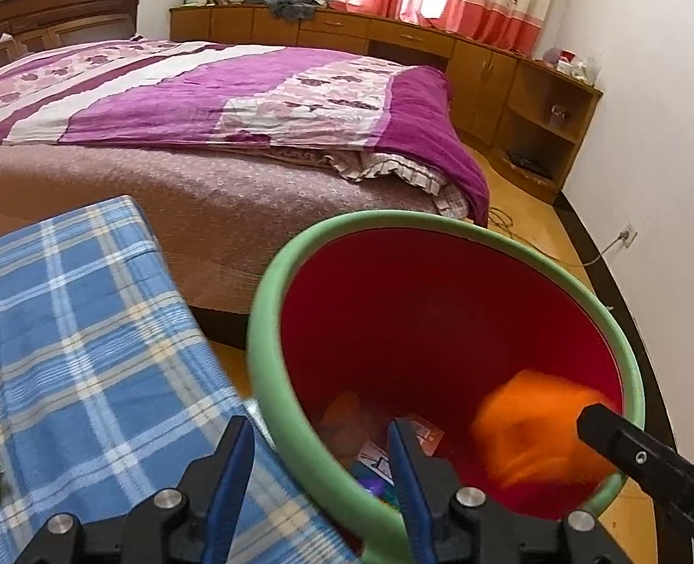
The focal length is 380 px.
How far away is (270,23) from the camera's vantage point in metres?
2.419

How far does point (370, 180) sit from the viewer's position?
0.594 metres

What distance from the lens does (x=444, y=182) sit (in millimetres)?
578

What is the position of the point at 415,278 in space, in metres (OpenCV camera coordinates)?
(0.058, -0.004, 0.315)

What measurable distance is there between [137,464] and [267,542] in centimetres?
6.9

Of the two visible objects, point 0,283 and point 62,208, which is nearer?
point 0,283

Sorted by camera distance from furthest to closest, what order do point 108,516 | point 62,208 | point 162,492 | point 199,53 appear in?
point 199,53 → point 62,208 → point 108,516 → point 162,492

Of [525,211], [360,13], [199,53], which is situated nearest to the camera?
[199,53]

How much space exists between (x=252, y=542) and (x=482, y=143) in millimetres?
2793

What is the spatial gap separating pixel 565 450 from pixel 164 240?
0.682 meters

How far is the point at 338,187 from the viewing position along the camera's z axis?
0.589m

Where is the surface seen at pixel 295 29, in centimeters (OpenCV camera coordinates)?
(-35.5, -195.0, 243.0)

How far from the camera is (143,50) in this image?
1636 millimetres

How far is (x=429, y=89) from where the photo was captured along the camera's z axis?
46.17 inches

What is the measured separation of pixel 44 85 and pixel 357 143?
4.974 feet

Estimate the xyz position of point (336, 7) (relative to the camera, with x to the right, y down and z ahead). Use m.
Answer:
(-0.049, -2.302, 2.560)

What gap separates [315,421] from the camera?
0.380m

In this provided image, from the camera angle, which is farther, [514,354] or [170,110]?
[170,110]

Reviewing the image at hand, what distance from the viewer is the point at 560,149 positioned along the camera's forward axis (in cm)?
204.2

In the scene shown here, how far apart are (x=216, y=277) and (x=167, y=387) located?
20.42 inches

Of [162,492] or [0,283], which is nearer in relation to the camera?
[162,492]

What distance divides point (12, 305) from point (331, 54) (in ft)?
6.193

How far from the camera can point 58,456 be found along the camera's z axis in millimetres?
128
